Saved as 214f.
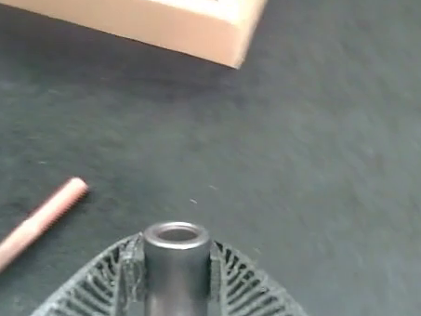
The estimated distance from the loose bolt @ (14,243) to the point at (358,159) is 162mm.
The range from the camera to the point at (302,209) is 194mm.
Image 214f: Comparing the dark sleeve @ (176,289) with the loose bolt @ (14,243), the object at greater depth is the loose bolt.
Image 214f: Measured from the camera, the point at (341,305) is 183mm away.
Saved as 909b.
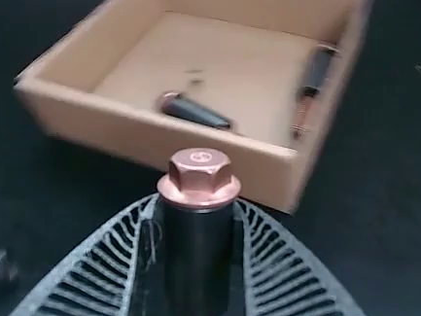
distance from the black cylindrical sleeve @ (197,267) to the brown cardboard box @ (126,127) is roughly 123mm
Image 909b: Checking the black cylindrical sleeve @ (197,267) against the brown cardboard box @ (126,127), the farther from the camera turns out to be the brown cardboard box.
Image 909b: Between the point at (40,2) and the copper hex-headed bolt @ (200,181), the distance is 385mm.
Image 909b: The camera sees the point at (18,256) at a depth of 233mm.
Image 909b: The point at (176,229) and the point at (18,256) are 149mm apart.
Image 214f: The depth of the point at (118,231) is 198mm.
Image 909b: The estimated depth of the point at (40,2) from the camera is 426mm.
